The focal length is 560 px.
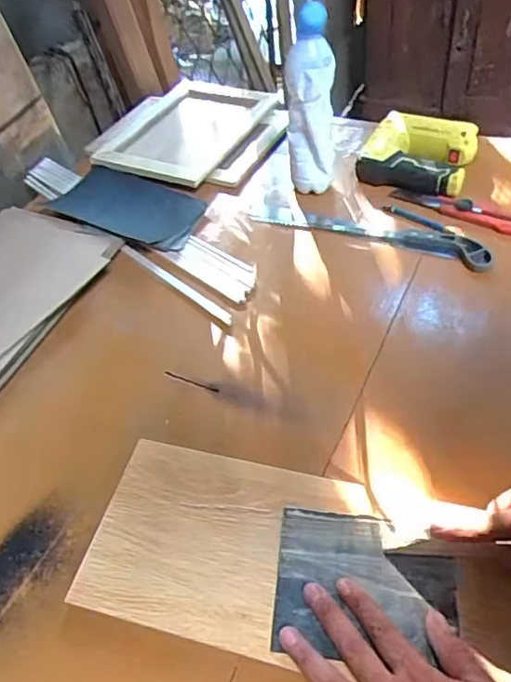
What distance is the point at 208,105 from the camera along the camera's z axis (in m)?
0.976

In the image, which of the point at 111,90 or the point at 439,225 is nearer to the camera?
the point at 439,225

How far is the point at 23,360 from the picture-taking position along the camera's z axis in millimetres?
632

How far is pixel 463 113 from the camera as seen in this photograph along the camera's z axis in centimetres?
202.3

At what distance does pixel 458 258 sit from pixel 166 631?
21.43 inches

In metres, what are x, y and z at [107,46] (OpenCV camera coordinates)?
(-0.274, -0.546, 1.024)

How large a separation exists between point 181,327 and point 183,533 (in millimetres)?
258

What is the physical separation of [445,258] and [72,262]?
493 millimetres

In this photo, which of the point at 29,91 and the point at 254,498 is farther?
the point at 29,91

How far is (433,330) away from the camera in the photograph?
72.4 cm

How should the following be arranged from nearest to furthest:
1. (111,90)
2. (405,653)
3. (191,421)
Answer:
(405,653), (191,421), (111,90)

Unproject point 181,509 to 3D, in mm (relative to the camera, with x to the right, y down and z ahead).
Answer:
(-66, 151, 500)

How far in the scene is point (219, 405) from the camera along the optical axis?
58.8cm

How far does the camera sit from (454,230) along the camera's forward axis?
0.738 meters

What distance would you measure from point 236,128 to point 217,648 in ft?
2.489

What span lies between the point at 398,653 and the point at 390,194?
1.973 ft

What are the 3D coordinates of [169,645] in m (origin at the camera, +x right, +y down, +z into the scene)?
(-0.066, 0.234, 0.430)

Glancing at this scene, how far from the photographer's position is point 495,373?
2.349 ft

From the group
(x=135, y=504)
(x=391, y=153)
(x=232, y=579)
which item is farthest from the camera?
(x=391, y=153)

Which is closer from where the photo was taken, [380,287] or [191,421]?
[191,421]

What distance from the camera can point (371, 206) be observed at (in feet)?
2.574

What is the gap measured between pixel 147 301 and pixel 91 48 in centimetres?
63.5

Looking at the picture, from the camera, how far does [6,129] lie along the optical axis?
0.875 m
